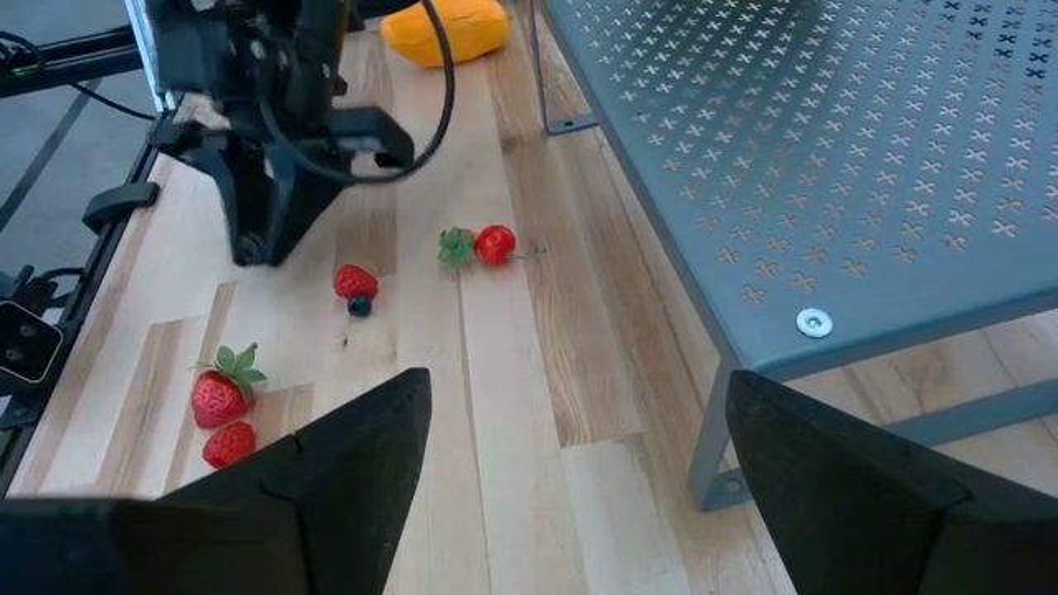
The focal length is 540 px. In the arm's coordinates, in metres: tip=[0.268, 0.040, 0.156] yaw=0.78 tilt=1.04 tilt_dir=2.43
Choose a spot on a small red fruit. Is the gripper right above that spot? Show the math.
Small red fruit: pixel (222, 394)
Where the gripper would land: (610, 573)
Error right in the picture ≈ -0.206 m
Error up in the picture ≈ 0.092 m
Picture right, in the arm's axes = (cos(yaw), sin(yaw)) = (cos(0.78), sin(0.78)) = (0.711, 0.703)
Picture up, in the arm's axes = (-sin(yaw), cos(yaw)) = (-0.703, 0.711)
Move = error right · picture right + error up · picture up = -0.206 · (0.711, 0.703) + 0.092 · (-0.703, 0.711) = (-0.211, -0.079) m
Goal = tip + move = (0.268, 0.040) + (-0.211, -0.079) = (0.057, -0.039) m
Distance to move = √((-0.211)² + (-0.079)²) = 0.225 m
Lined up (within 0.02 m)? 0.225 ≥ 0.02, so no
